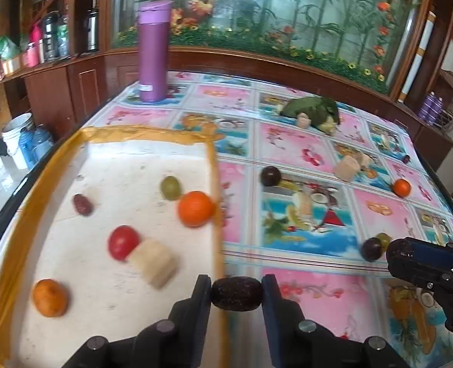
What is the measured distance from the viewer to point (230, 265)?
0.203 m

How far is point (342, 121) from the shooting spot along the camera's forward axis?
50.7 centimetres

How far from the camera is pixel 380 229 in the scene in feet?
0.870

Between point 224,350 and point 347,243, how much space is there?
0.625ft

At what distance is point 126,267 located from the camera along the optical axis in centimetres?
18.5

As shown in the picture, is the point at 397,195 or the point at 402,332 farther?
the point at 397,195

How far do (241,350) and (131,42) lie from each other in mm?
1496

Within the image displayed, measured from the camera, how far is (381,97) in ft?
3.731

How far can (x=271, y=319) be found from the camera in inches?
3.05

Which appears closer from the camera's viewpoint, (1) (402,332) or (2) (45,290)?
(2) (45,290)

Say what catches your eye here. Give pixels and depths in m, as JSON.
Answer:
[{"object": "red fruit", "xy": [123, 242], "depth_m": 0.178}, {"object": "tan block", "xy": [154, 263], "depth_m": 0.159}, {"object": "dark oblong fruit", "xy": [236, 294], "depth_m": 0.106}, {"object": "tray", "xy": [215, 194], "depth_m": 0.225}]

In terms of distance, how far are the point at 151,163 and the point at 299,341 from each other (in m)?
0.273

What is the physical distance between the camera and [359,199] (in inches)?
11.97

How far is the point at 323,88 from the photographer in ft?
3.891

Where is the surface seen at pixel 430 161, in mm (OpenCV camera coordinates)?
(1411, -236, 1169)

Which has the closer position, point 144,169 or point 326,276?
point 326,276

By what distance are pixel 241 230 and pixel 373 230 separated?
7.09 inches

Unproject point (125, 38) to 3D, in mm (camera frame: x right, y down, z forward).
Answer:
(-592, -890, 1102)
